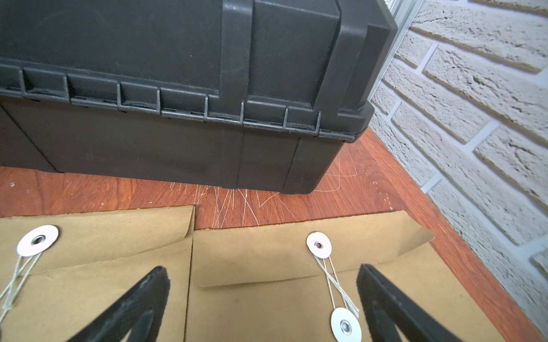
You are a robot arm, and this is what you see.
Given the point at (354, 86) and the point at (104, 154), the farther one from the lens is the point at (104, 154).
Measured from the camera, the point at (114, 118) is 148 millimeters away.
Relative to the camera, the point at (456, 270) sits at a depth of 208 millimeters.
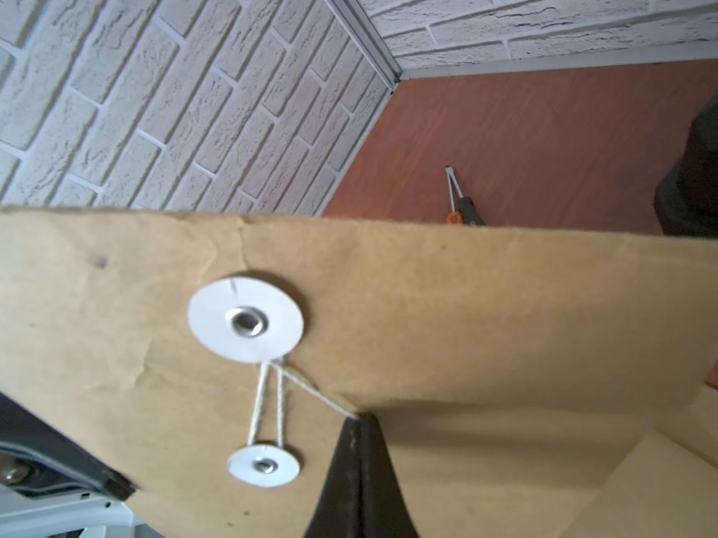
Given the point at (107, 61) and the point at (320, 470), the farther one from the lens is the point at (107, 61).
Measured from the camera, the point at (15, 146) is 426 millimeters away.
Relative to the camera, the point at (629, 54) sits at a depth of 341 millimeters.
